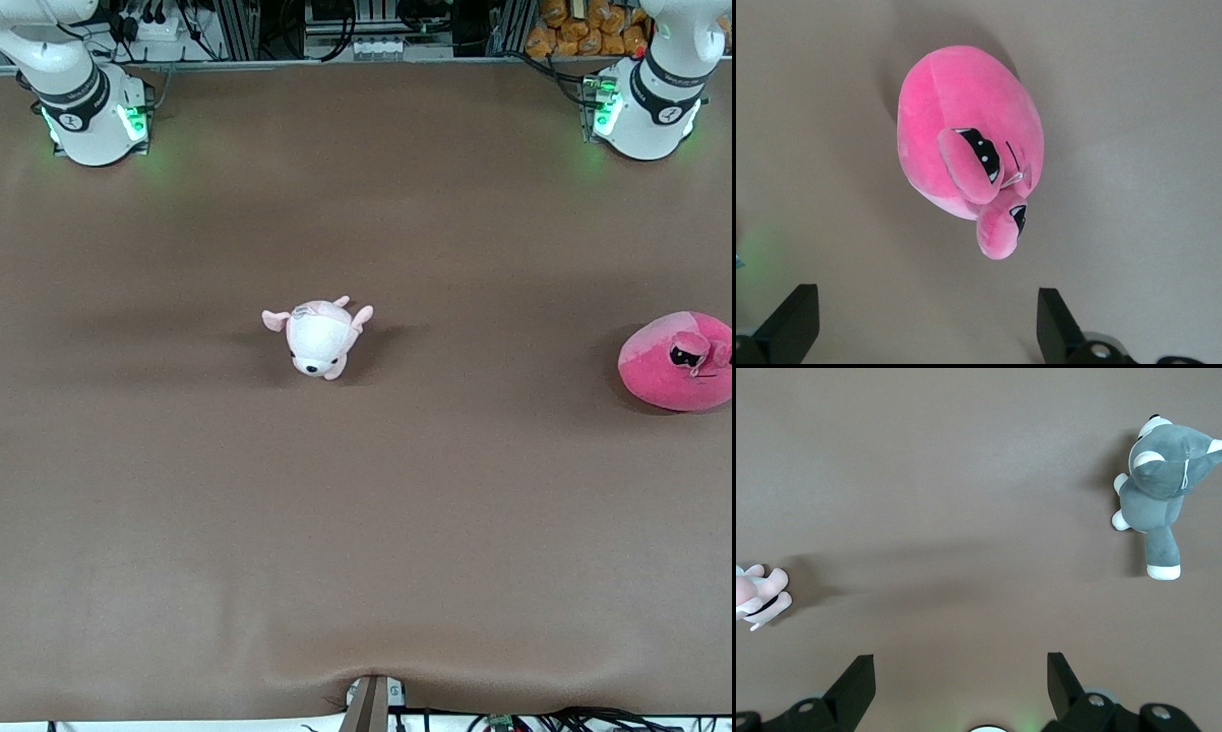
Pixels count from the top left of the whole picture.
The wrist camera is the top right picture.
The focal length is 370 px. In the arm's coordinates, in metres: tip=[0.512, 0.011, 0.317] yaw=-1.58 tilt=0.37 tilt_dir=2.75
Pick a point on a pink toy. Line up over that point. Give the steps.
Pink toy: pixel (963, 141)
Spot straight below the gripper: (960, 186)
Gap right in the picture ≈ 0.000 m
Gap up in the picture ≈ 0.028 m
Picture right, in the arm's axes = (cos(yaw), sin(yaw)) = (cos(-1.58), sin(-1.58)) = (-0.009, -1.000)
Picture up, in the arm's axes = (-sin(yaw), cos(yaw)) = (1.000, -0.009)
Move = gap right * picture right + gap up * picture up = 0.000 * (-0.009, -1.000) + 0.028 * (1.000, -0.009) = (0.028, 0.000) m
Target = tip + move = (0.512, 0.011) + (0.028, 0.000) = (0.540, 0.011) m
Distance to move = sqrt(0.028^2 + 0.000^2) = 0.028 m
Lined up before the move (within 0.02 m)? 0.028 >= 0.02, so no
